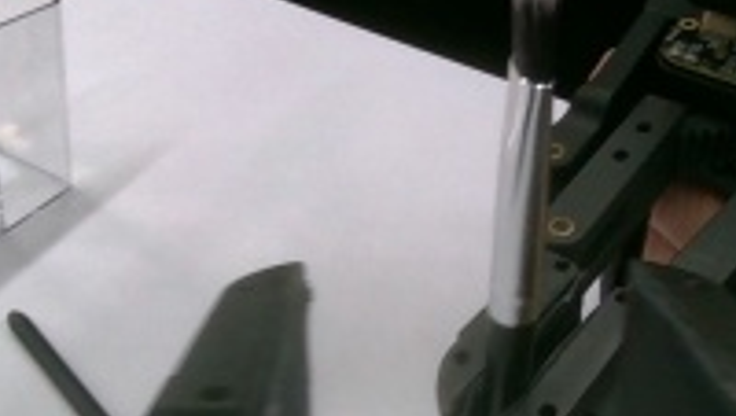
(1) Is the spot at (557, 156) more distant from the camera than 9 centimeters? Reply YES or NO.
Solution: YES
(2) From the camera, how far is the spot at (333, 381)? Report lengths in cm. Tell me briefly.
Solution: From the viewpoint of this photo, the spot at (333, 381) is 28.8 centimeters away.
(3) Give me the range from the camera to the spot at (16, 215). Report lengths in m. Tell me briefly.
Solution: Looking through the camera, the spot at (16, 215) is about 0.321 meters away.
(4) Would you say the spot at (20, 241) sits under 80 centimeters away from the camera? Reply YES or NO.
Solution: YES
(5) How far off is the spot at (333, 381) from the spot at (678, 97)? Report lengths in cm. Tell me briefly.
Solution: The 3D distance between the spot at (678, 97) and the spot at (333, 381) comes to 16.2 centimeters.
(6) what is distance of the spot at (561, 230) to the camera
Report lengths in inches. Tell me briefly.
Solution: Relative to the camera, the spot at (561, 230) sits at a depth of 6.3 inches.
